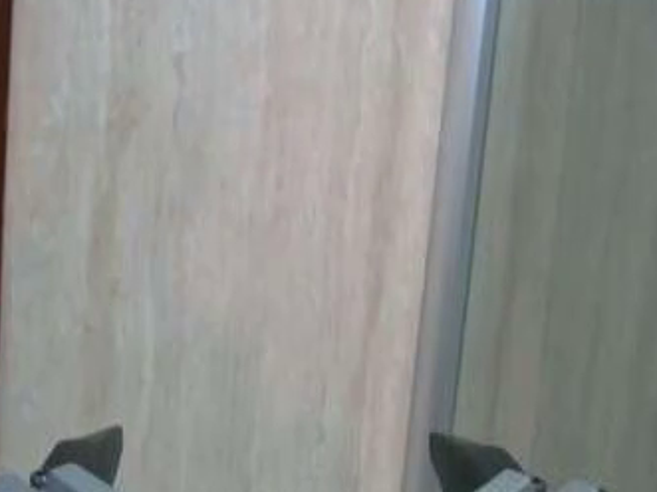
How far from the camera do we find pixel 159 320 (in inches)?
22.96

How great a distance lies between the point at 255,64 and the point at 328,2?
3.96 inches

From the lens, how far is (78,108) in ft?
1.68

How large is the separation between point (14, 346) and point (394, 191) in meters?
0.43

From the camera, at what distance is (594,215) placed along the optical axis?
0.69m

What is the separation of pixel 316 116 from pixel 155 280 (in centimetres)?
21.1

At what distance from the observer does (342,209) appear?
708 millimetres

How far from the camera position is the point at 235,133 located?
609mm

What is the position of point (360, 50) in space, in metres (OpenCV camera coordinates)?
(0.032, -0.156, 0.698)

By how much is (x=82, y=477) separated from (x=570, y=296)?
25.28 inches

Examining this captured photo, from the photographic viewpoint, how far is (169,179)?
57.1 centimetres

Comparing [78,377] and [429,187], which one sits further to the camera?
[429,187]

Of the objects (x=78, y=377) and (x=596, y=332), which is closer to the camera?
(x=78, y=377)

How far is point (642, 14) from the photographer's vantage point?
2.191ft

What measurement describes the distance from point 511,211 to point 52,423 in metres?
0.51

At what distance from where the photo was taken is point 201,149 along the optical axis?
1.932 ft

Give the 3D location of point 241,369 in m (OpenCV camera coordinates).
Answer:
(-0.088, 0.093, 0.649)

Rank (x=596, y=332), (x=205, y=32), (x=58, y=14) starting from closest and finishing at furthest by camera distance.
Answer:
(x=58, y=14) → (x=205, y=32) → (x=596, y=332)

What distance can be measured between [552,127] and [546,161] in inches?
1.08

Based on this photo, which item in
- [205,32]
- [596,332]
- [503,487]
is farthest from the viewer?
[596,332]

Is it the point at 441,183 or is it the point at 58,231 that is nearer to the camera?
the point at 58,231

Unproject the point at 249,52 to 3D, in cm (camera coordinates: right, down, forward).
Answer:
(-7.5, -13.7, 60.8)

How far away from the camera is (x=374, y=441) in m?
0.79
